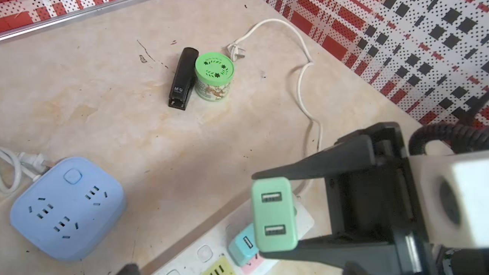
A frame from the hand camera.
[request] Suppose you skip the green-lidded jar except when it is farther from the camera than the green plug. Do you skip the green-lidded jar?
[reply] No.
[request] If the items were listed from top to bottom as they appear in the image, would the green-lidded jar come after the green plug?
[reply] No.
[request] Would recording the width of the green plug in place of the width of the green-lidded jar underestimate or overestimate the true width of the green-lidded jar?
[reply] Underestimate.
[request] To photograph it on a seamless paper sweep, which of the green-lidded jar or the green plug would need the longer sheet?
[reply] The green-lidded jar.
